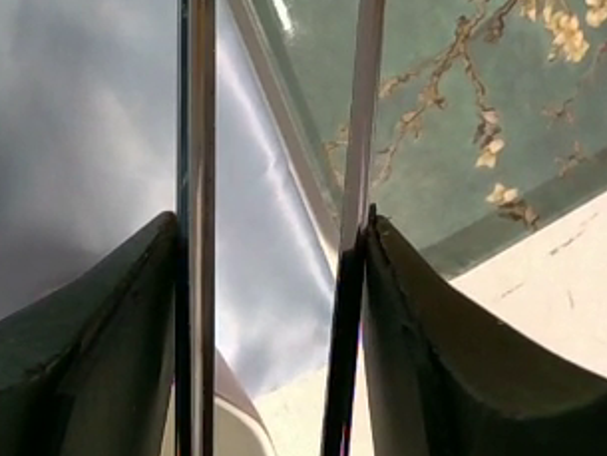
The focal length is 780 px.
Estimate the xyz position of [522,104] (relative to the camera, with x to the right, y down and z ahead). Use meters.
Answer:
(0.100, -0.057, 0.352)

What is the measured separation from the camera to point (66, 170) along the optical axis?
0.292 m

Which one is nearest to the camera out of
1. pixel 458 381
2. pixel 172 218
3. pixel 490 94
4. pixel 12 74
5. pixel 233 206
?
pixel 458 381

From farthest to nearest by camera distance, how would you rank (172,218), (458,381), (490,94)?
(490,94) > (172,218) > (458,381)

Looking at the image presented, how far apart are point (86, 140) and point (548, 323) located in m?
0.251

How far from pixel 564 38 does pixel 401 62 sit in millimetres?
83

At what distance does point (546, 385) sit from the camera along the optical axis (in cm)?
7.4

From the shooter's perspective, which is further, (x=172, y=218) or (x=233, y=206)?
(x=233, y=206)

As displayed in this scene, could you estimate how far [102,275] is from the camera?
0.109 metres

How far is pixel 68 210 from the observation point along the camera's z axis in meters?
0.297

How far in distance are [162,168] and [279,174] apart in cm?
4.8

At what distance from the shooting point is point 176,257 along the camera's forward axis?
133 millimetres

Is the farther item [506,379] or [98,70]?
[98,70]

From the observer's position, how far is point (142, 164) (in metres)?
0.300

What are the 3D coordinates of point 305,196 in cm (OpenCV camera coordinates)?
(0.1, -1.4, 32.9)

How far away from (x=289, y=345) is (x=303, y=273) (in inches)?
1.31

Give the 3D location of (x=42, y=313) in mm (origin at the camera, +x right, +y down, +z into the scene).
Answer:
(-31, 10, 95)

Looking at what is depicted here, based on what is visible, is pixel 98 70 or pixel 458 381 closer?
pixel 458 381

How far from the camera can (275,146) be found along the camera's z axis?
1.034 ft

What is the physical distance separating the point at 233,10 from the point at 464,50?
4.15 inches

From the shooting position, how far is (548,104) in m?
0.357

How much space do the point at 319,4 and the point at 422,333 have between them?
0.237 meters

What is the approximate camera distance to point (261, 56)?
300 millimetres
